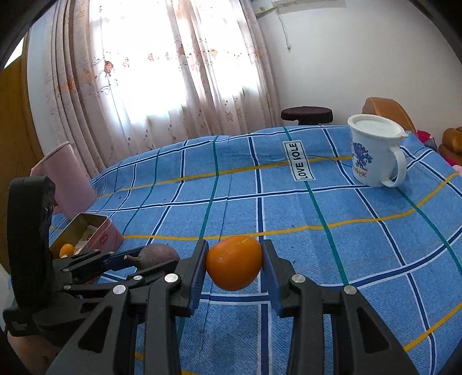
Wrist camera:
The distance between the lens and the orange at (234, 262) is 10 cm.
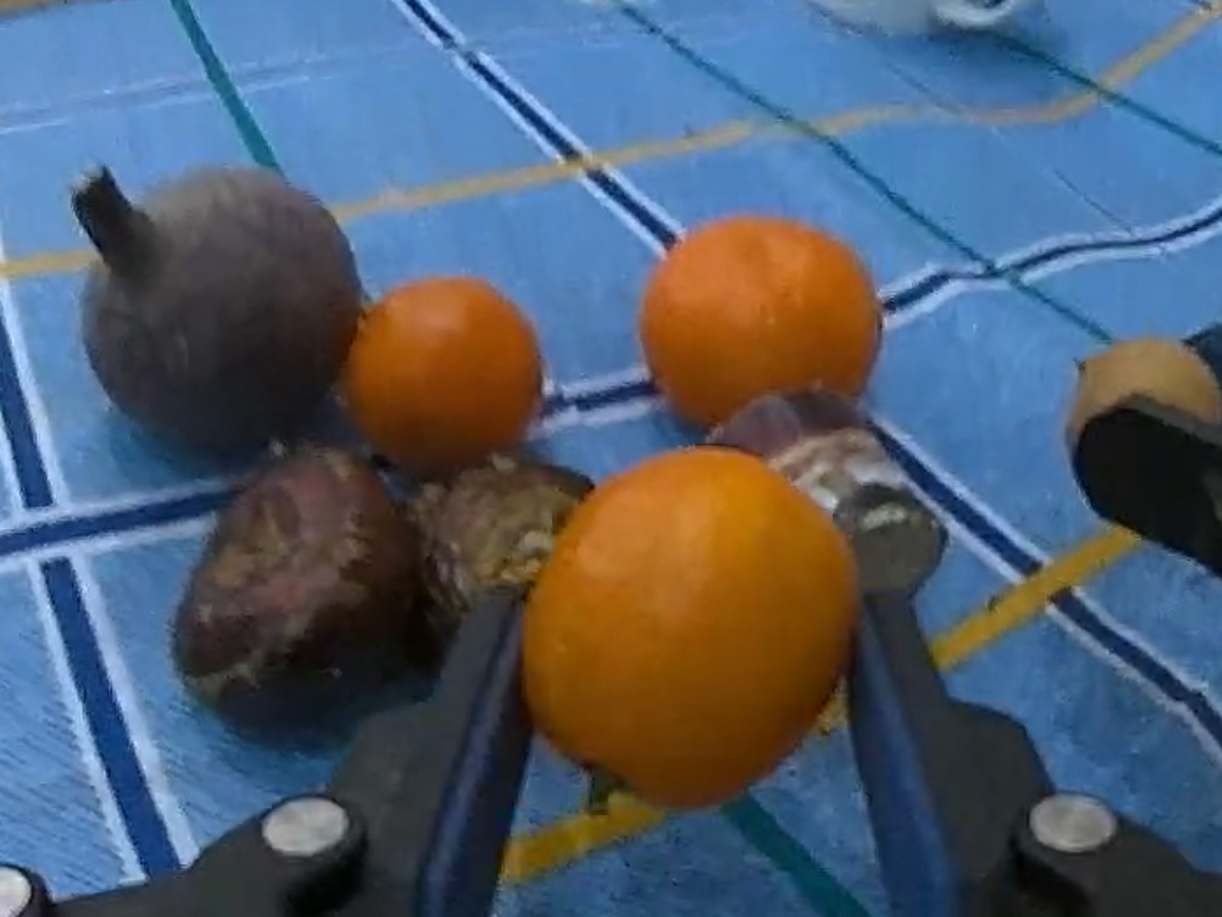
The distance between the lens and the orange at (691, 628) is 10 cm.
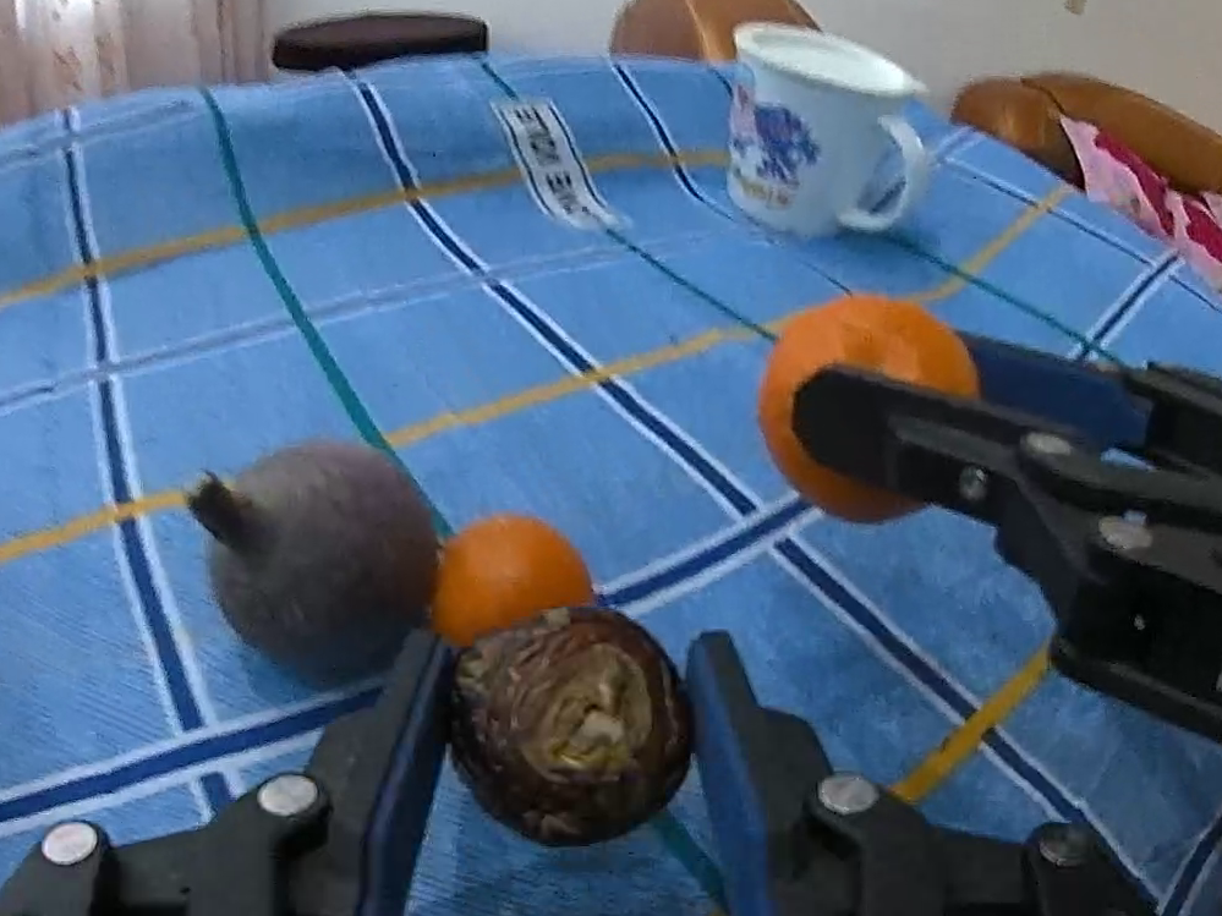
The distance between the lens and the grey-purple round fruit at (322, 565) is 13 cm.
